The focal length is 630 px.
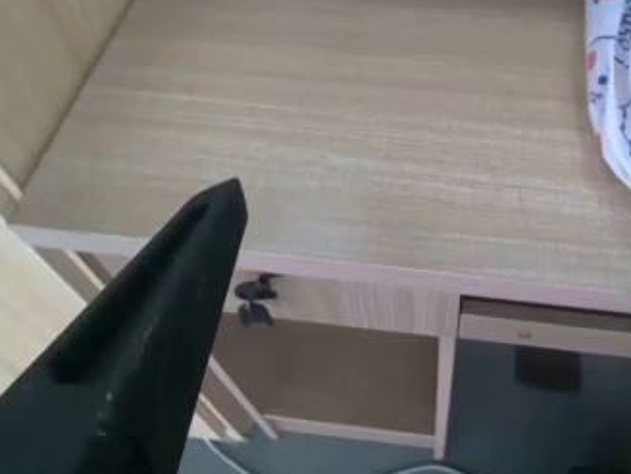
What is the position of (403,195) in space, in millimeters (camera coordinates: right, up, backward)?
(65, 31, -457)

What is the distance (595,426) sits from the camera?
1.015 m

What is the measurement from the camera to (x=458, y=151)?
47.1 cm

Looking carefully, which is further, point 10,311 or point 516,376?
point 516,376

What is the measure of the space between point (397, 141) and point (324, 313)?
0.549ft

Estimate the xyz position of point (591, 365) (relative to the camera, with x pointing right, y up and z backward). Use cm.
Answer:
(50.1, -23.6, -107.9)

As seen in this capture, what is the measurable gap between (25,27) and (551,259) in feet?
1.350

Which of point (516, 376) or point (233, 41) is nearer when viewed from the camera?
point (233, 41)

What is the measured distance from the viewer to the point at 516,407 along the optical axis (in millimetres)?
1057

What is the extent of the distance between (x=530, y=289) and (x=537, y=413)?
720 mm

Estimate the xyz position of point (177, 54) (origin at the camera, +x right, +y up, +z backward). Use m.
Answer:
(-0.115, 0.156, -0.556)

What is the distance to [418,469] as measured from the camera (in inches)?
40.54

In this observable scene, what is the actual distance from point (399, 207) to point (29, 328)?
1.509ft

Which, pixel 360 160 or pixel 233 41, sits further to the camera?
pixel 233 41

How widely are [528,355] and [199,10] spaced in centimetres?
83.5

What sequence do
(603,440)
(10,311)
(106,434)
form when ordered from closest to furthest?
1. (106,434)
2. (10,311)
3. (603,440)

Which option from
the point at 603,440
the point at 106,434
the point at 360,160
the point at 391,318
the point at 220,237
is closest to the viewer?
the point at 106,434

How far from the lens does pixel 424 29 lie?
0.543 meters

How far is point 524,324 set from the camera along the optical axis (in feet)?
1.645

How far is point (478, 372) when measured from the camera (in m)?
1.102

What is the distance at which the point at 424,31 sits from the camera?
0.541 metres

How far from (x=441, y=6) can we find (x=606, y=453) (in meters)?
0.812

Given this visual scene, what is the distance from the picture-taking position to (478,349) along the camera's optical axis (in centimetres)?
113.0
